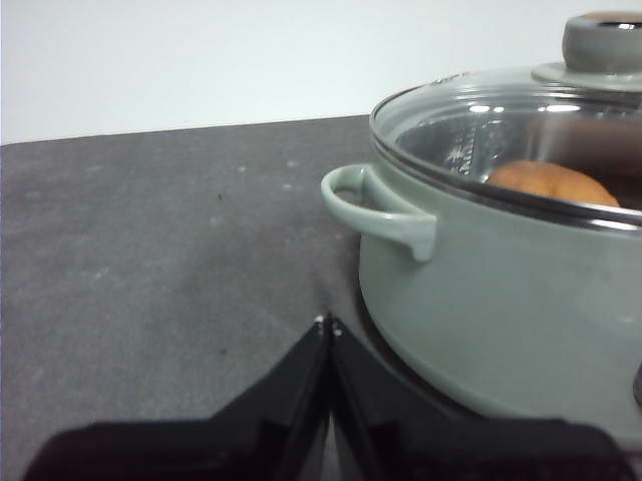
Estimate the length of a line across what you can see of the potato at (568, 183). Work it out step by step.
Physical size ≈ 7.8 cm
Edge pixels: (496, 169), (610, 192)
Size in the image = sqrt((610 - 496)^2 + (192 - 169)^2) = 116 px
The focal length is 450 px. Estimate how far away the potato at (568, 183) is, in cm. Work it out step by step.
Depth = focal length * physical size / size in the image = 450 * 7.8 / 116 = 30.3 cm
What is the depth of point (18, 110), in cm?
69.7
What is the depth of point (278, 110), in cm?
77.3
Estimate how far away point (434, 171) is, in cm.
20.9
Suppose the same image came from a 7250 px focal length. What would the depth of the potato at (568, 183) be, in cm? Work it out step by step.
Depth = focal length * physical size / size in the image = 7250 * 7.8 / 116 = 487.5 cm
